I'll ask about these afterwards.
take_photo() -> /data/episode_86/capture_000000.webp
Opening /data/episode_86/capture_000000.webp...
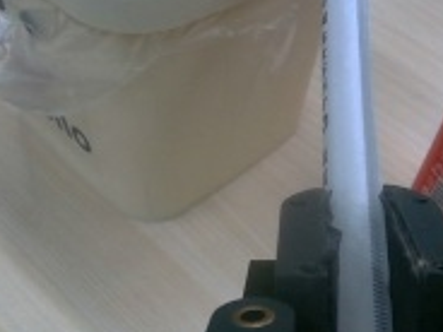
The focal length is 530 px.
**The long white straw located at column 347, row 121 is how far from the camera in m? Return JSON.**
{"estimate_m": 0.108}

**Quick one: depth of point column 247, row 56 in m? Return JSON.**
{"estimate_m": 0.243}

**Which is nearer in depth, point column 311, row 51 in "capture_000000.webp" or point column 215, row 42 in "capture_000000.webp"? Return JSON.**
{"estimate": "point column 215, row 42 in \"capture_000000.webp\""}

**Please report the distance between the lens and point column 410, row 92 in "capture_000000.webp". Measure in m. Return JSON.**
{"estimate_m": 0.387}

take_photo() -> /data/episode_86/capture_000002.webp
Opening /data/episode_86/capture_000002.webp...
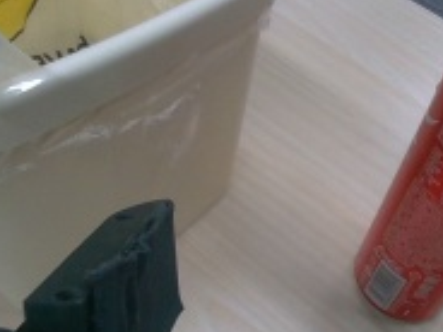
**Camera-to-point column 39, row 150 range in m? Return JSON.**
{"estimate_m": 0.172}

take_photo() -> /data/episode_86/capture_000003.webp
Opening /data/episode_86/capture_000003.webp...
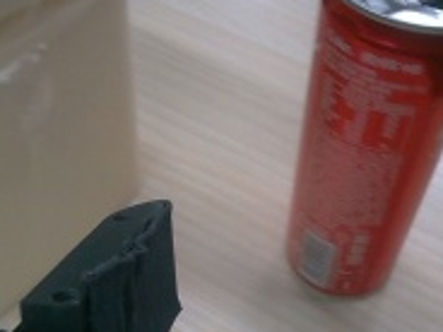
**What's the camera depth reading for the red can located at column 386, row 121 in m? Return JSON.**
{"estimate_m": 0.166}

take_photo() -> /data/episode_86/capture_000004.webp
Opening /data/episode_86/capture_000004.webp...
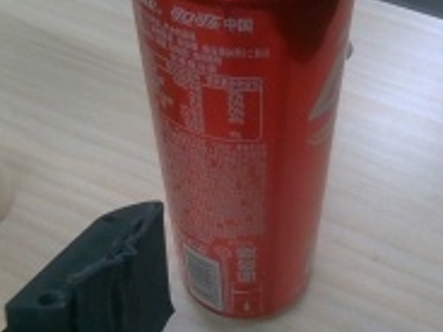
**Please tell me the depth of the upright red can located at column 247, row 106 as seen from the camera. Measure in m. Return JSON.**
{"estimate_m": 0.131}

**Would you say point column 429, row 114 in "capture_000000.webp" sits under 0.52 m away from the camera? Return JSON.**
{"estimate": true}

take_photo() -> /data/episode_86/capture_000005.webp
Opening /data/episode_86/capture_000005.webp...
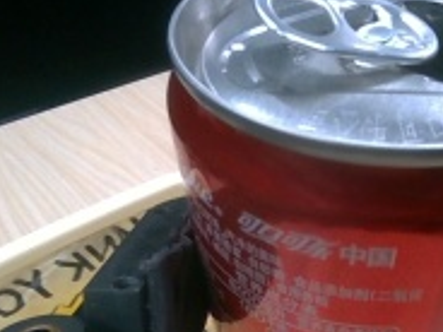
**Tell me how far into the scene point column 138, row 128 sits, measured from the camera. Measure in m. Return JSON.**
{"estimate_m": 0.562}

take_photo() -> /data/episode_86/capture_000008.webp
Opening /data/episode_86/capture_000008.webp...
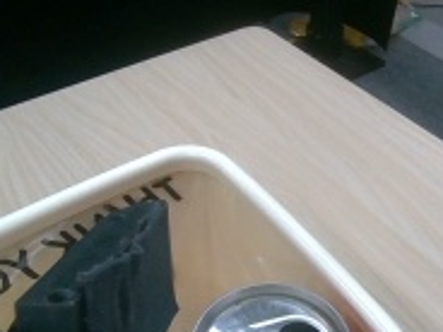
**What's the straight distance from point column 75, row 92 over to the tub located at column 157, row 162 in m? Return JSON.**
{"estimate_m": 0.357}

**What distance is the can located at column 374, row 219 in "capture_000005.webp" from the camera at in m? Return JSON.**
{"estimate_m": 0.047}

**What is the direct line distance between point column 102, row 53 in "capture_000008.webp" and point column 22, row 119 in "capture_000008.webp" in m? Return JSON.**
{"estimate_m": 0.666}

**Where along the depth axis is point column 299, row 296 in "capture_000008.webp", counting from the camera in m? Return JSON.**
{"estimate_m": 0.178}

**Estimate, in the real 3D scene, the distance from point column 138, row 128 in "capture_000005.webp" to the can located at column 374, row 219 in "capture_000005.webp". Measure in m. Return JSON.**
{"estimate_m": 0.525}

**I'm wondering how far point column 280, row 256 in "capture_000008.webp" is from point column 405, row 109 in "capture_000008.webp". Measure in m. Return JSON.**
{"estimate_m": 1.459}

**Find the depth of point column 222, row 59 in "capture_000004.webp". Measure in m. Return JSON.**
{"estimate_m": 0.123}

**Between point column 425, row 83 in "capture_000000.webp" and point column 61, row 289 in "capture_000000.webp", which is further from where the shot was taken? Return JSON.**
{"estimate": "point column 425, row 83 in \"capture_000000.webp\""}

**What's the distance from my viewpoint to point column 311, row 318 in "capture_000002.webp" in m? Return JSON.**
{"estimate_m": 0.267}

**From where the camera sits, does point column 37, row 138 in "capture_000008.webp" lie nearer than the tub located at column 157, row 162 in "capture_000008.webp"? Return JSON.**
{"estimate": false}

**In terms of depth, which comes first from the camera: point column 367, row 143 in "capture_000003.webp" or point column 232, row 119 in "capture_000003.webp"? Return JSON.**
{"estimate": "point column 367, row 143 in \"capture_000003.webp\""}

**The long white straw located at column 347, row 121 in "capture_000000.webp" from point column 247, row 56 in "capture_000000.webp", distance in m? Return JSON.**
{"estimate_m": 0.142}

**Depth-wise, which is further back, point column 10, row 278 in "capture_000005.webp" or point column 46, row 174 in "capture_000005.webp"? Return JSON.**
{"estimate": "point column 46, row 174 in \"capture_000005.webp\""}

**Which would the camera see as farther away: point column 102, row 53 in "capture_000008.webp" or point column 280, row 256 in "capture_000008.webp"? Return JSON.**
{"estimate": "point column 102, row 53 in \"capture_000008.webp\""}

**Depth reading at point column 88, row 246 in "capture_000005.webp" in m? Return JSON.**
{"estimate_m": 0.251}

